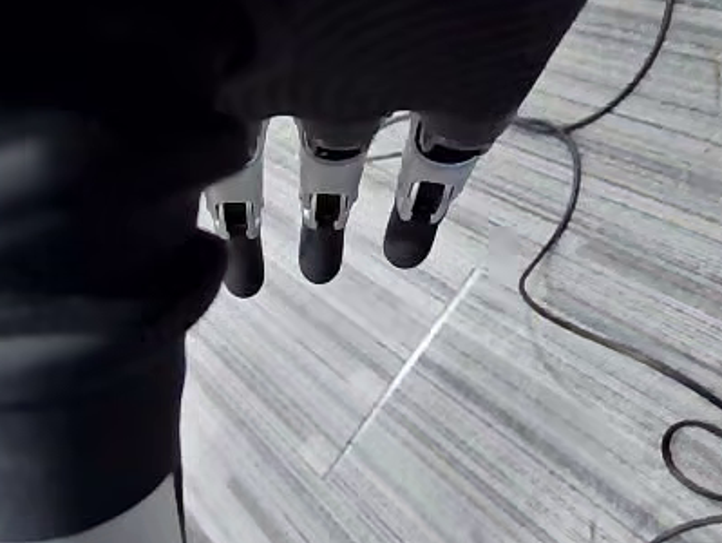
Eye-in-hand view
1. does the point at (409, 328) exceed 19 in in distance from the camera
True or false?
True
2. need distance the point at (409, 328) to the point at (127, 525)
Approximately 23.5 in
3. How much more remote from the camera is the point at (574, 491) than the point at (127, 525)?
Approximately 17.9 in
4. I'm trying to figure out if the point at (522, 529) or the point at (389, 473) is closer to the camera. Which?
The point at (522, 529)
